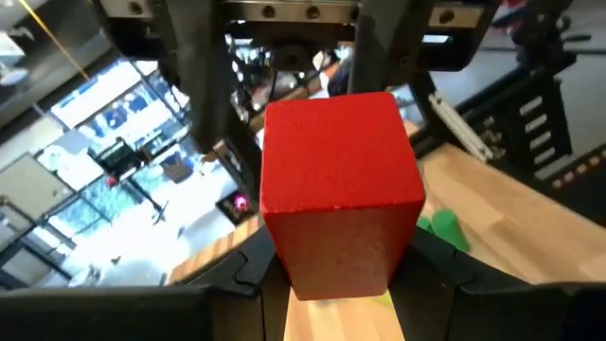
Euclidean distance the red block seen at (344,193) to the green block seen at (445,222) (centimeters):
36.3
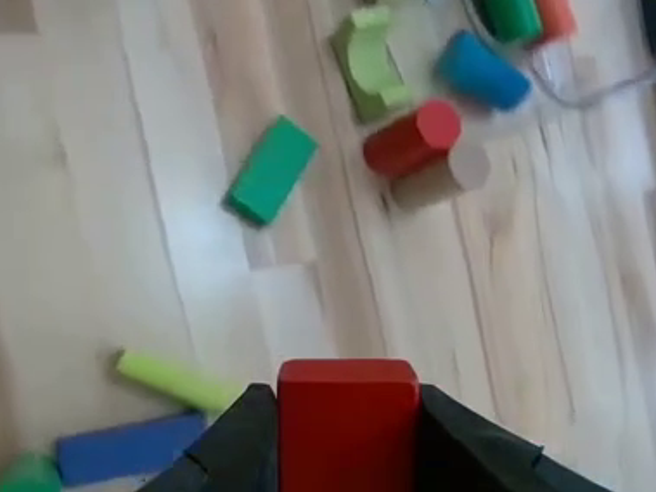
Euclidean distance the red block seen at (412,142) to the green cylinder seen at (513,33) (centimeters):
14.5
